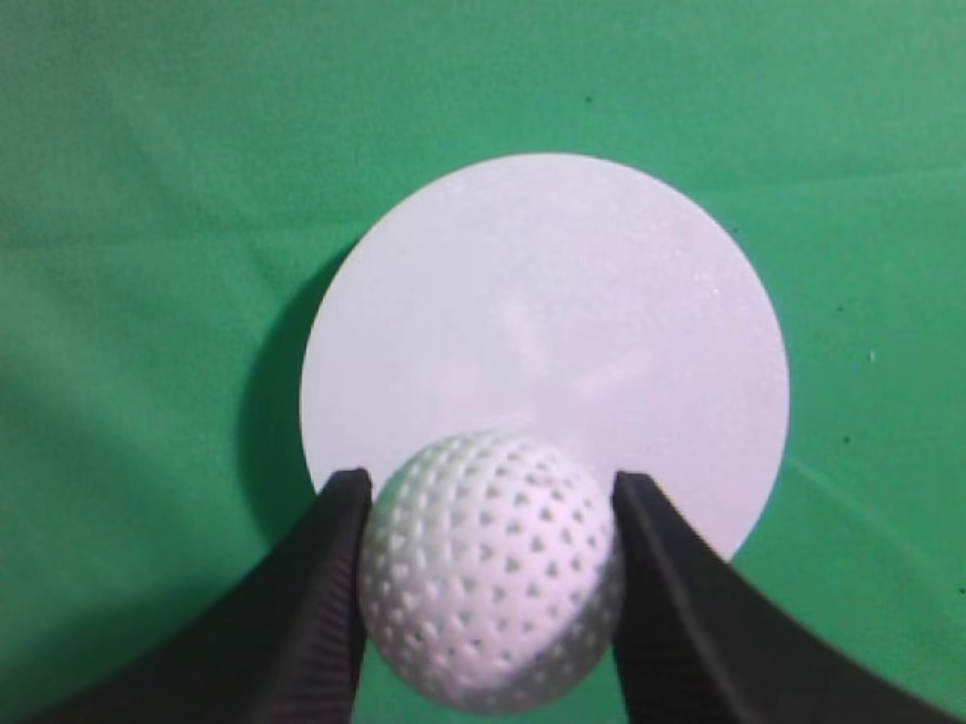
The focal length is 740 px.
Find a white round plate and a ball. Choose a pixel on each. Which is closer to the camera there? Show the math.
White round plate: pixel (551, 297), depth ≈ 17.8 cm
Ball: pixel (491, 564), depth ≈ 9.2 cm
Compare the depths: 9.2 < 17.8
Closer to the camera: ball
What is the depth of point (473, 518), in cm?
9.4
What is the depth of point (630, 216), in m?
0.18
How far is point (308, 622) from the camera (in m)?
0.08
